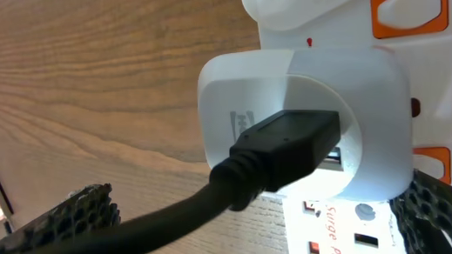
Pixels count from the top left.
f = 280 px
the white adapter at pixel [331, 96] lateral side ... Right.
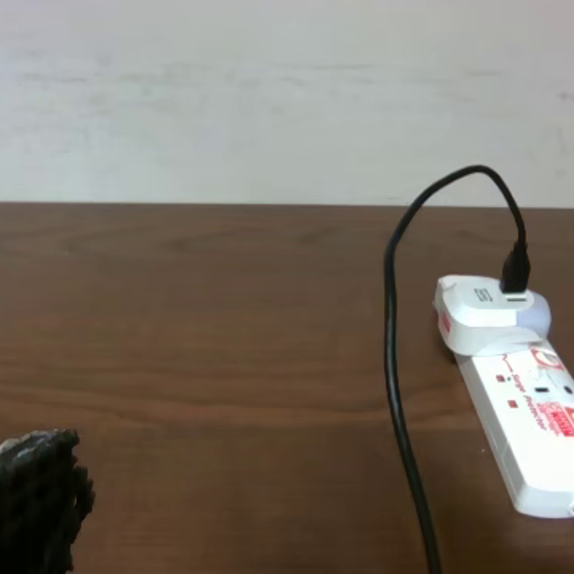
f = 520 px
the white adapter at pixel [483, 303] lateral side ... Right.
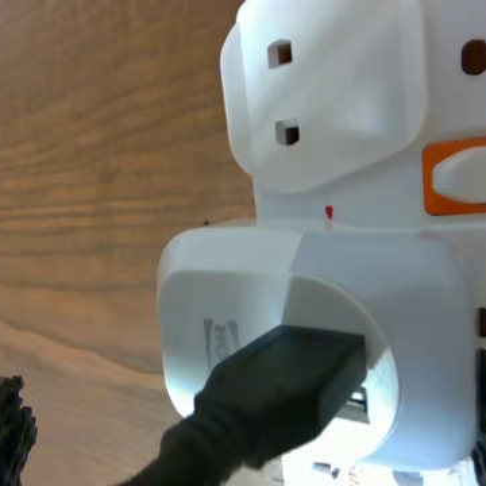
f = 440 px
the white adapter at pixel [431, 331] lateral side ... Right.
